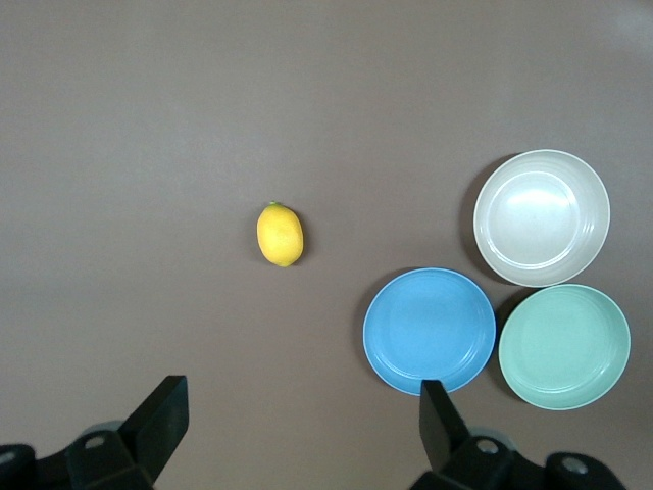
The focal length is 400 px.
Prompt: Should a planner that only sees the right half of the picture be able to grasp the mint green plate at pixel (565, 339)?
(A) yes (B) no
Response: A

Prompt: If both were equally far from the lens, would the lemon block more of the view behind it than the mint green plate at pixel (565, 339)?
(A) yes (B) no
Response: B

